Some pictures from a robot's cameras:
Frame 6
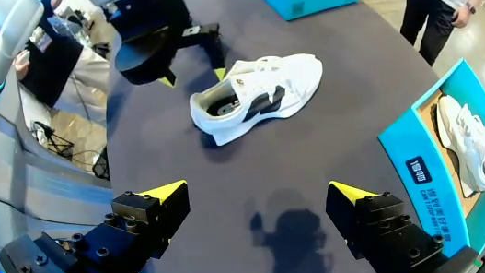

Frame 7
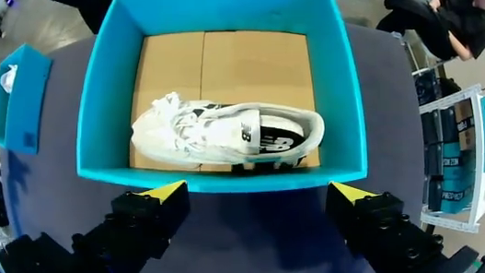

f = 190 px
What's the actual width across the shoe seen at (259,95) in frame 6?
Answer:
Approximately 12.8 centimeters.
